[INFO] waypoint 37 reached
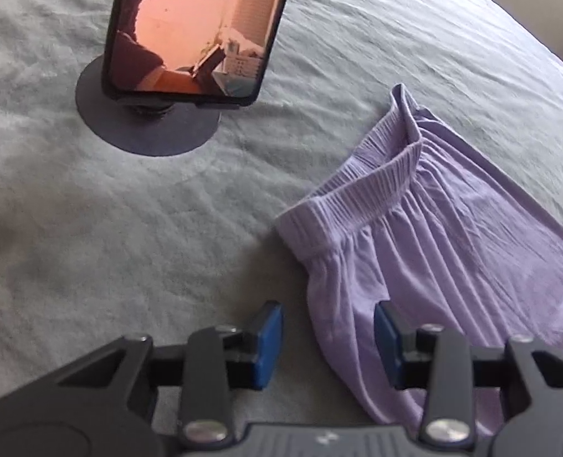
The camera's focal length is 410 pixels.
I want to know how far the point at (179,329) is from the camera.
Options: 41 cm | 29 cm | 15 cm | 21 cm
15 cm
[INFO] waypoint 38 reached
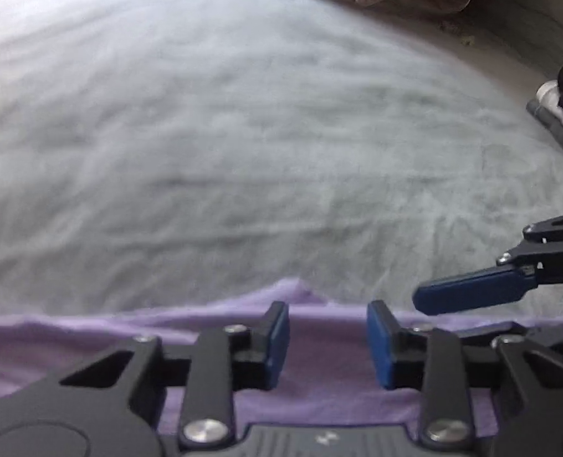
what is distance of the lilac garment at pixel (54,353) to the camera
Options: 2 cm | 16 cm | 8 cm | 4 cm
16 cm
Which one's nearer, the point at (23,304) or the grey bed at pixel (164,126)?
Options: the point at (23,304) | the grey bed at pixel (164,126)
the point at (23,304)
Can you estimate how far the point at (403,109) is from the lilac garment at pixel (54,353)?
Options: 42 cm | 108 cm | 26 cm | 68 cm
42 cm
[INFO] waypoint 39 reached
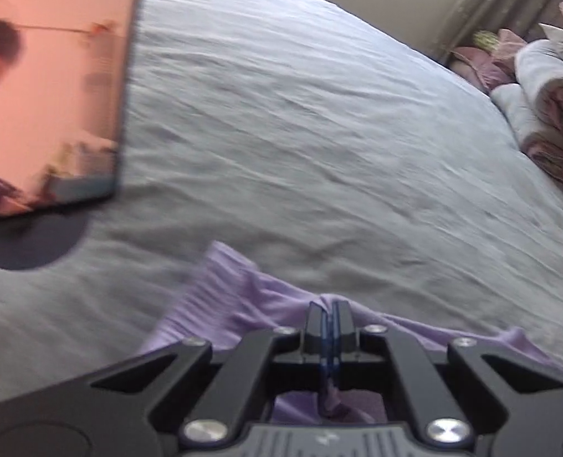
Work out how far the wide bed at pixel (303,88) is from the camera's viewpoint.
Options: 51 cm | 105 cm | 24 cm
51 cm
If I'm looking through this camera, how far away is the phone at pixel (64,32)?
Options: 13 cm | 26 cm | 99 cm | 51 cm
13 cm
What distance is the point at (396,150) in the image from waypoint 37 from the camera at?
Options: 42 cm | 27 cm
27 cm
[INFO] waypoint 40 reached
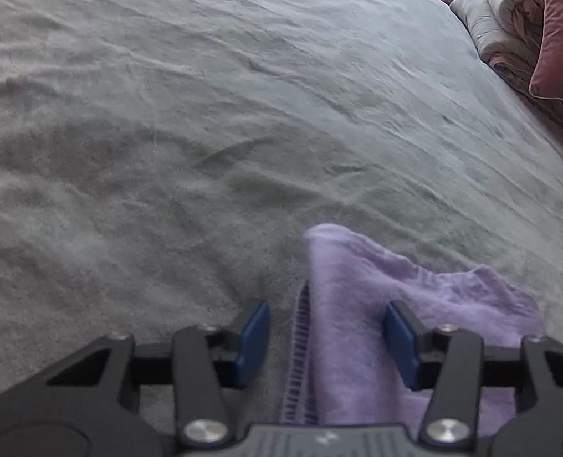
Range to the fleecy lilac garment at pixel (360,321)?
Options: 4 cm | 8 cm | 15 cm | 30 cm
15 cm
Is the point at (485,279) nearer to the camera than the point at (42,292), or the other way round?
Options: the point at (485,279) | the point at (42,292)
the point at (42,292)
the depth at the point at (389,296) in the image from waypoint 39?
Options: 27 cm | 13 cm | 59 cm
27 cm
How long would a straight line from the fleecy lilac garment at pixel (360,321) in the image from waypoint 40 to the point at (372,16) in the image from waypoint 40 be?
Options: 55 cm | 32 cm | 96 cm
55 cm
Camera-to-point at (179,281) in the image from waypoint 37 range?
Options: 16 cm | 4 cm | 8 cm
16 cm
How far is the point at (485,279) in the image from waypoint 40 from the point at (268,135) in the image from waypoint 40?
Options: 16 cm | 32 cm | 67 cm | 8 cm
16 cm
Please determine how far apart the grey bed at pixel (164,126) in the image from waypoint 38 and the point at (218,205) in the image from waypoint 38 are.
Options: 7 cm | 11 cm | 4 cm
11 cm
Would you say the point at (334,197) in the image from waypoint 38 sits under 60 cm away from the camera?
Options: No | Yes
Yes
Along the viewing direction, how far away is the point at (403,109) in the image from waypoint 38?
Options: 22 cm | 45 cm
45 cm
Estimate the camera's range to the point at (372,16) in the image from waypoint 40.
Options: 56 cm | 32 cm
56 cm
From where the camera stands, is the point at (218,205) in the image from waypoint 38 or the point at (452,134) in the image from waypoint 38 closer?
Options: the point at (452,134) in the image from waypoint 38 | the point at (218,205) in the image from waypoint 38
the point at (218,205) in the image from waypoint 38
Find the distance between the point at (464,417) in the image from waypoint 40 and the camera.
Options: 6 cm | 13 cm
6 cm
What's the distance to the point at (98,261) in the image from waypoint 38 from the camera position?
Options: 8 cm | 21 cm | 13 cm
21 cm
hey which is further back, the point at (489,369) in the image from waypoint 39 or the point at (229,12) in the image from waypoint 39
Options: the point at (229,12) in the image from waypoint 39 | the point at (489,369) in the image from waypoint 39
the point at (229,12) in the image from waypoint 39
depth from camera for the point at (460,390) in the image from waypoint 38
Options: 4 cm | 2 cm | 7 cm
7 cm
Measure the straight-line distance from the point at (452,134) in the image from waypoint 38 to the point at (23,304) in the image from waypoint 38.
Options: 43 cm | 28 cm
43 cm
